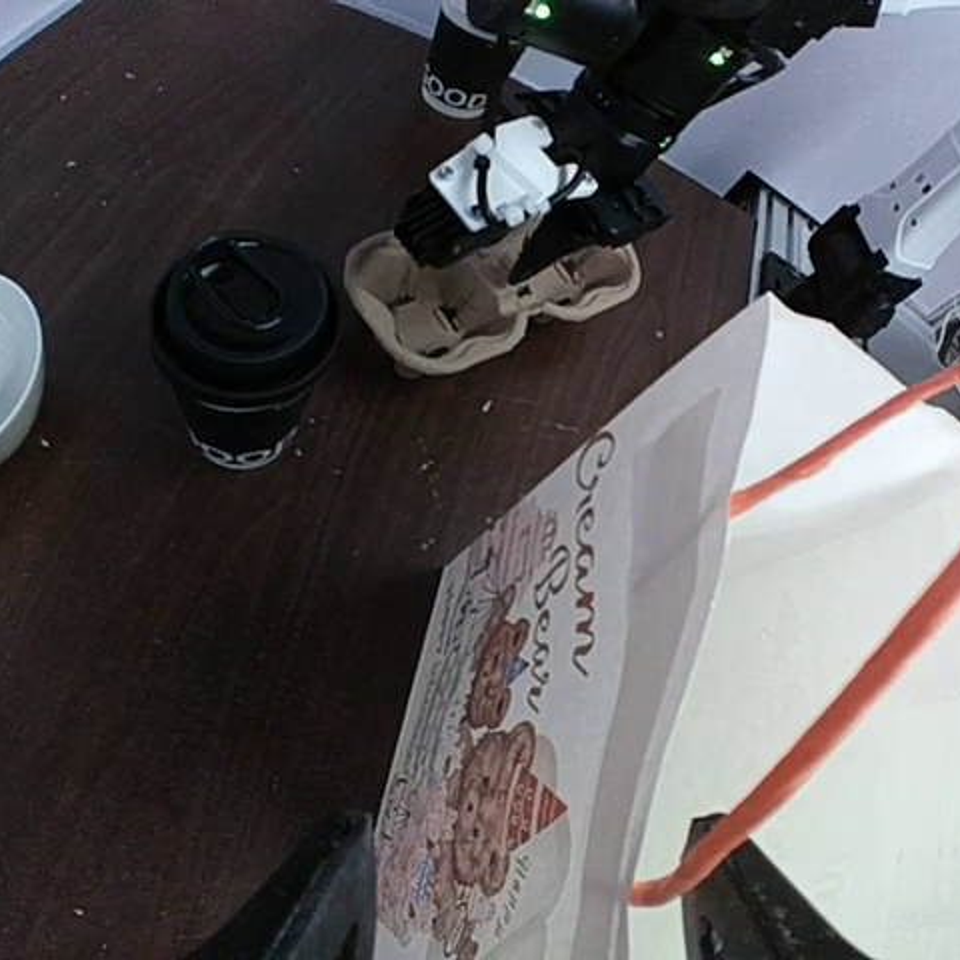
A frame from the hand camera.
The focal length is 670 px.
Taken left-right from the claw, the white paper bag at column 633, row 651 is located 2.1 centimetres right.
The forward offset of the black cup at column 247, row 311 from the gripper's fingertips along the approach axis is 20.4 centimetres.
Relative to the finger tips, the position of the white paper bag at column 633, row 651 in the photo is higher.
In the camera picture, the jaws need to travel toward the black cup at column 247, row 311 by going up.
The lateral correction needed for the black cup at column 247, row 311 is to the left.
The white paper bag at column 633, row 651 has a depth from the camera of 13.7 centimetres.
